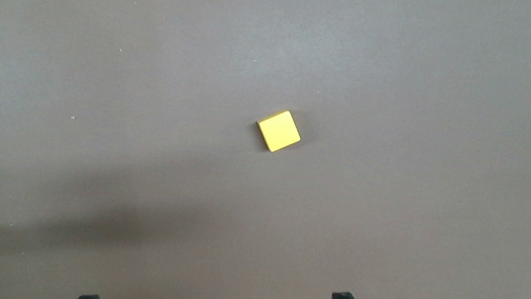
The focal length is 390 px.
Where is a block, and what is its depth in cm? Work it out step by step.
Position in the image: (278, 131)
Endpoints: (262, 137), (296, 124)
Size in pixels = sqrt((296 - 262)^2 + (137 - 124)^2) = 36 px
Real size: about 5.8 cm
Distance from the camera = focal length * real size / size in pixels = 390 * 5.8 / 36 = 62.8 cm
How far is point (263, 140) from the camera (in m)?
0.658
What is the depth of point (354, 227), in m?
0.683
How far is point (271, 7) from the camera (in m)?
0.624
